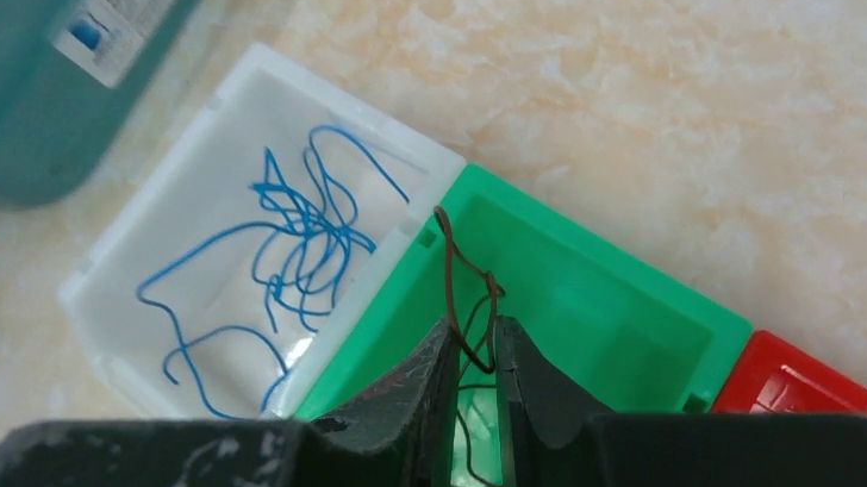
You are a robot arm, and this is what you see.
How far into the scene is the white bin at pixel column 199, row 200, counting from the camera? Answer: Its depth is about 24.2 cm.
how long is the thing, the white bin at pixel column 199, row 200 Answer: My estimate is 17.7 cm.
